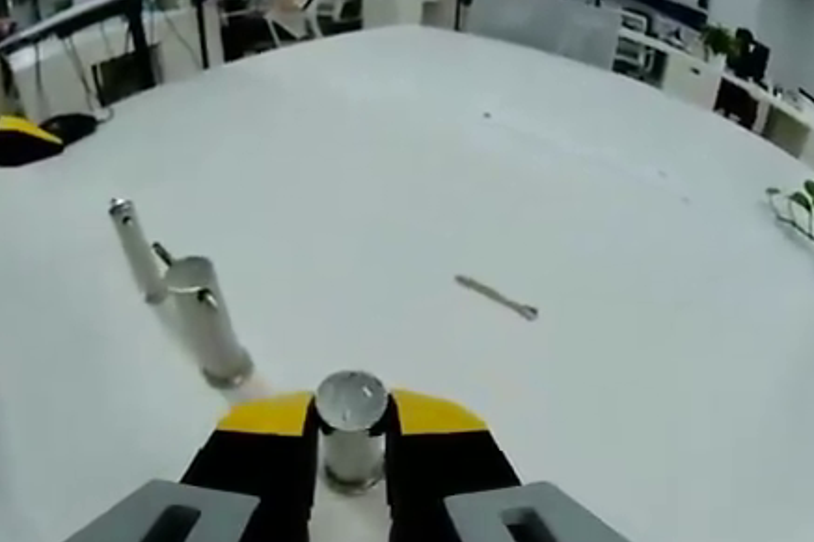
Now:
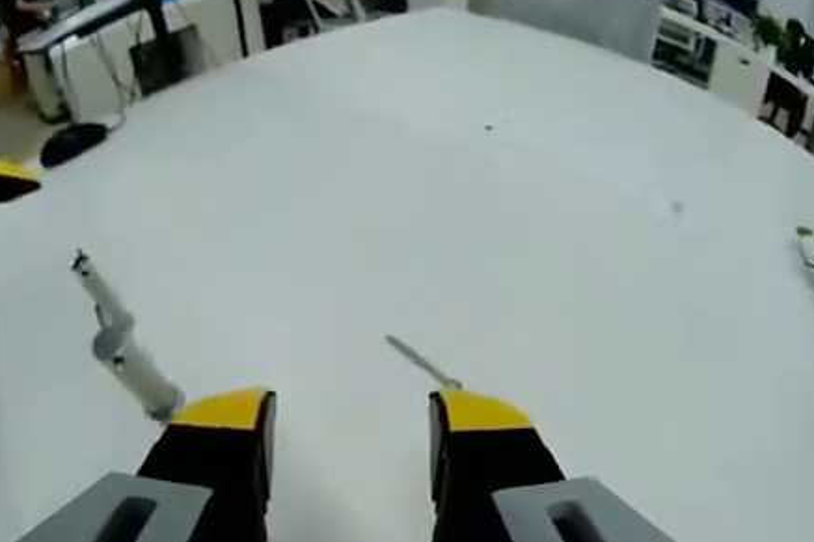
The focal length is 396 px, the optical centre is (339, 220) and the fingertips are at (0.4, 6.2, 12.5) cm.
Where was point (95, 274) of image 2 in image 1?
[137, 222]
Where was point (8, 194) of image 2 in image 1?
[17, 159]
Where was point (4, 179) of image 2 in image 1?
[19, 136]
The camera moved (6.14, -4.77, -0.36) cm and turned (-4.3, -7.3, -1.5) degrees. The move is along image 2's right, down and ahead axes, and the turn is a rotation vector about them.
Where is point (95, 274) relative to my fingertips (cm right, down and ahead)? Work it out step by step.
In image 1: (137, 222)
Lens distortion: too large to triangulate
Depth: about 20.3 cm
Right of the camera: about -14.6 cm
Down from the camera: about 3.3 cm
From the fingertips = (right, down, depth) - fingertips = (-14.6, 3.3, 20.3) - (0.4, 6.2, 12.5) = (-15.0, -2.9, 7.8) cm
If I closed now, would that point be between the fingertips? no
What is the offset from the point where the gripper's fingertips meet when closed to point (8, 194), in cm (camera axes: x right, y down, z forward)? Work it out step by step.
In image 1: (17, 159)
Lens distortion: too large to triangulate
Depth: about 20.5 cm
Right of the camera: about -23.3 cm
Down from the camera: about -1.8 cm
From the fingertips = (right, down, depth) - fingertips = (-23.3, -1.8, 20.5) - (0.4, 6.2, 12.5) = (-23.7, -8.0, 8.0) cm
If I closed now, would that point be between the fingertips? no
